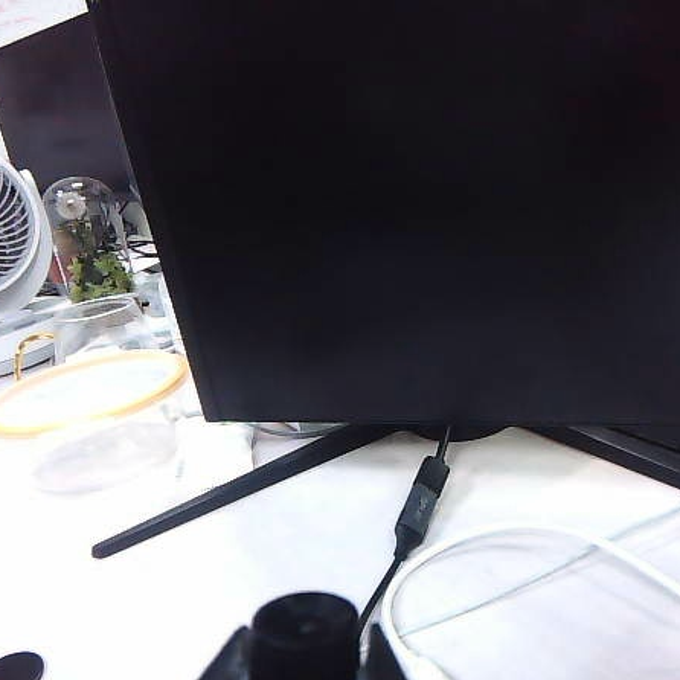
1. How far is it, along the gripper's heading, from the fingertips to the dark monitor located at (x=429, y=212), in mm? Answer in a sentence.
The approach depth from the fingertips to the dark monitor located at (x=429, y=212) is about 343 millimeters.
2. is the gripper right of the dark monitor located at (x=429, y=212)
no
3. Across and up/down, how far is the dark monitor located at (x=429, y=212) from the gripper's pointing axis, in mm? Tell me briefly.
It's 32 millimeters to the right and 59 millimeters down.
